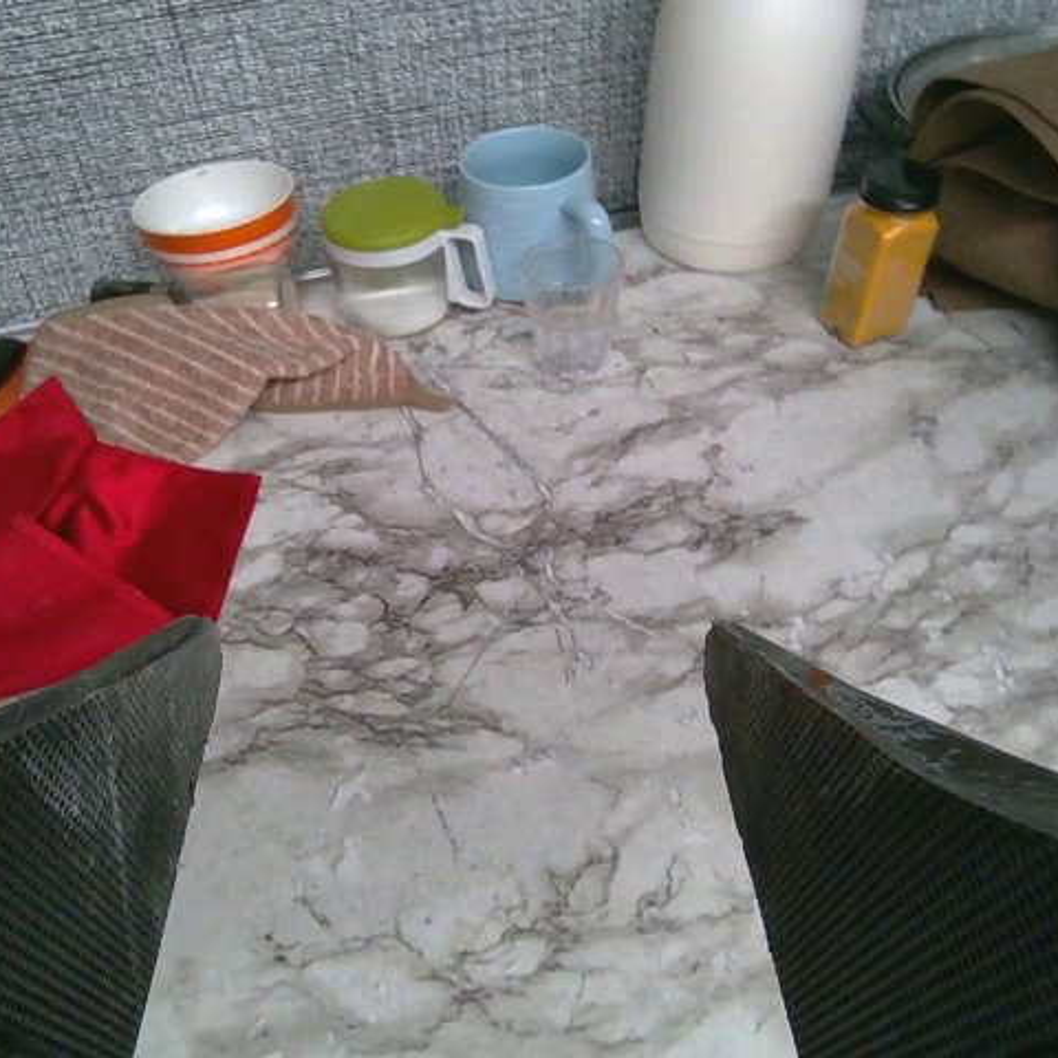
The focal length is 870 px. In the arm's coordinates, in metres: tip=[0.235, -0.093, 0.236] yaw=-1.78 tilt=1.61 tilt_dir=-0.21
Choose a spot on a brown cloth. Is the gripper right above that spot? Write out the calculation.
Brown cloth: at (162, 373)
Spot straight below the gripper: (496, 994)
Gap right in the picture: about -0.197 m
Gap up in the picture: about 0.341 m
Picture right, in the arm's axes = (cos(yaw), sin(yaw)) = (cos(-1.78), sin(-1.78)) = (-0.208, -0.978)
Picture up, in the arm's axes = (-sin(yaw), cos(yaw)) = (0.978, -0.208)
Move = gap right * picture right + gap up * picture up = -0.197 * (-0.208, -0.978) + 0.341 * (0.978, -0.208) = (0.374, 0.122) m
New position = tip + move = (0.235, -0.093) + (0.374, 0.122) = (0.609, 0.029) m
Distance to move = sqrt(0.374^2 + 0.122^2) = 0.393 m
Lined up (within 0.02 m)? 0.393 >= 0.02, so no
